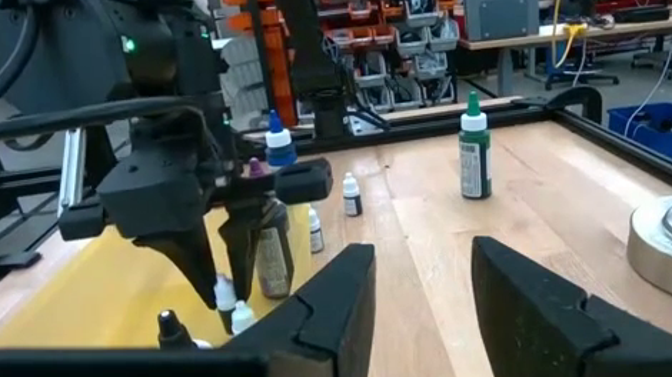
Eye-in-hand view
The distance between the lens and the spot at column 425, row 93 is two hundred thirty-nine centimetres.
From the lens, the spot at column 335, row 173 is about sixty-six centimetres away.
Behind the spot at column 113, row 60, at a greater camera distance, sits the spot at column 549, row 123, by forty-nine centimetres.
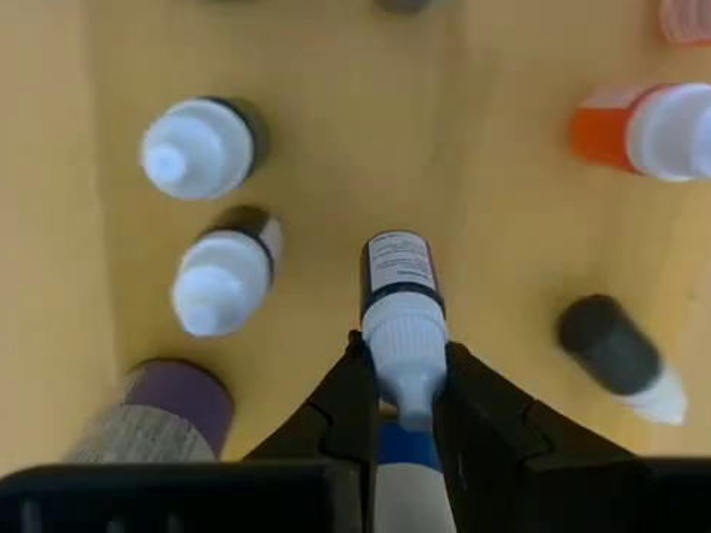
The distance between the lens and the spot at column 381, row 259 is eleven centimetres.
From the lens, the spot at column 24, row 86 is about eleven centimetres away.
